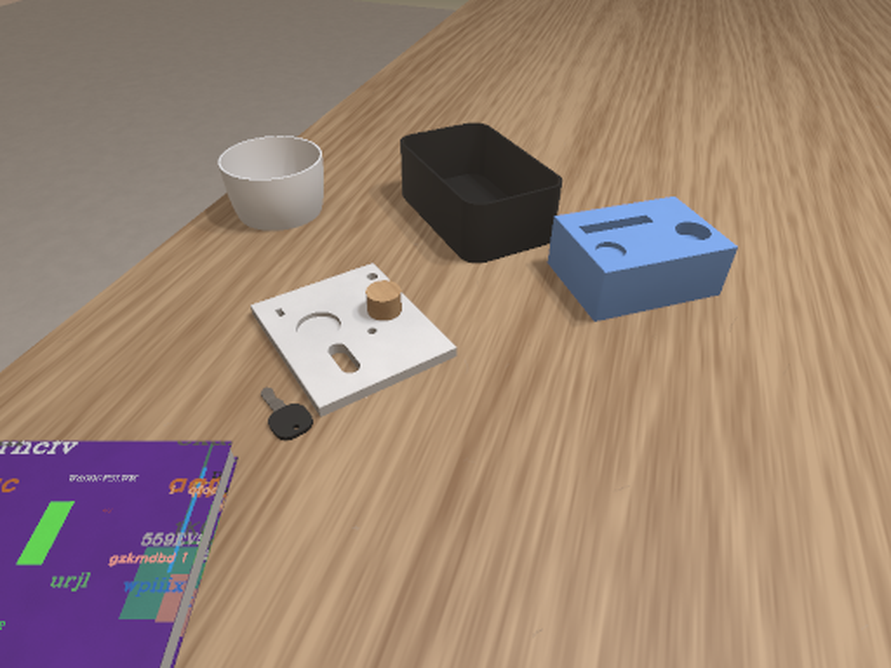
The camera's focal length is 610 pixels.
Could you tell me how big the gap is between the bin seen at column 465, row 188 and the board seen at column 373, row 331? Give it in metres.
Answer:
0.07m
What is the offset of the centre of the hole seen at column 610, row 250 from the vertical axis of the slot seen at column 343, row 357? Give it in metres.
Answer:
0.21m
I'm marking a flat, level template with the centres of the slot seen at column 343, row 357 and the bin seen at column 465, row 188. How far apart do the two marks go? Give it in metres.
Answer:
0.23m
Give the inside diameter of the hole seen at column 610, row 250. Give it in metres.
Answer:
0.02m
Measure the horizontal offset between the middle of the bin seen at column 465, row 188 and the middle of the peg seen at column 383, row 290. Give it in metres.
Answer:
0.17m
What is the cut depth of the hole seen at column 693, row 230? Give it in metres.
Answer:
0.01m
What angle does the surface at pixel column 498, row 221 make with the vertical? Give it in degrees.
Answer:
0 deg
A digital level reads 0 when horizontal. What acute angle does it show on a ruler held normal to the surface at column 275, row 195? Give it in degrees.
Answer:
3 deg
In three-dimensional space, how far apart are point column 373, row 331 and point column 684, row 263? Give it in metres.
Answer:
0.24m
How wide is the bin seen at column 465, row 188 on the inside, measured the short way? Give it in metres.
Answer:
0.09m
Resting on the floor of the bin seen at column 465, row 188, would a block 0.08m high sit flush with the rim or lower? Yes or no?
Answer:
no
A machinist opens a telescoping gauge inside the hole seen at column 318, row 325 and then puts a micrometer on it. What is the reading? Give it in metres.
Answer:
0.03m
